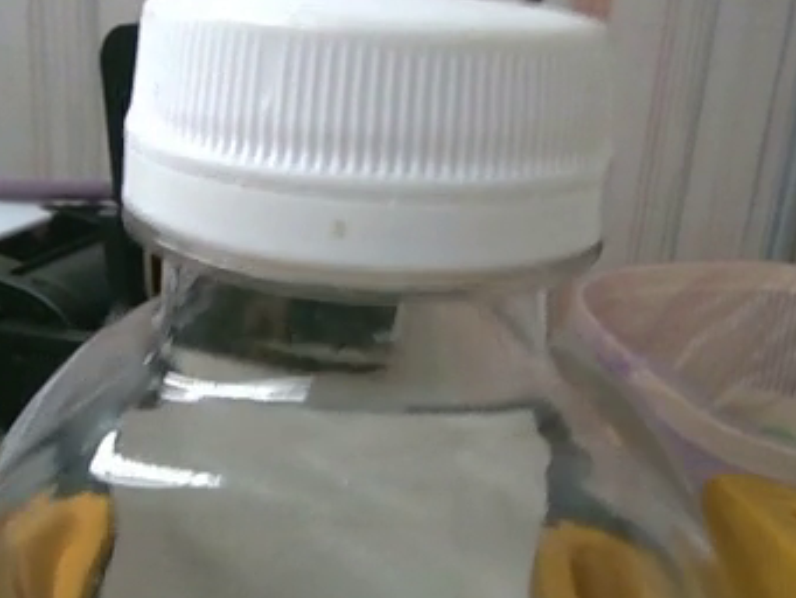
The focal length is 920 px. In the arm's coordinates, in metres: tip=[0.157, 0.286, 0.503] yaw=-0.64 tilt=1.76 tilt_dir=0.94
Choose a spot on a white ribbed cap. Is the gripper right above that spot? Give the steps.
White ribbed cap: at (369, 129)
Where the gripper would land: (349, 520)
Error right in the picture ≈ 0.000 m
Error up in the picture ≈ -0.001 m
Picture right, in the arm's axes = (cos(yaw), sin(yaw)) = (cos(-0.64), sin(-0.64)) = (0.802, -0.597)
Picture up, in the arm's axes = (-sin(yaw), cos(yaw)) = (0.597, 0.802)
Move = error right × picture right + error up × picture up = 0.000 × (0.802, -0.597) + (-0.001) × (0.597, 0.802) = (-0.001, -0.001) m
New position = tip + move = (0.157, 0.286) + (-0.001, -0.001) = (0.156, 0.285) m
Length of the move = √((-0.001)² + (-0.001)²) = 0.001 m
Lined up (within 0.02 m)? 0.001 < 0.02, so yes
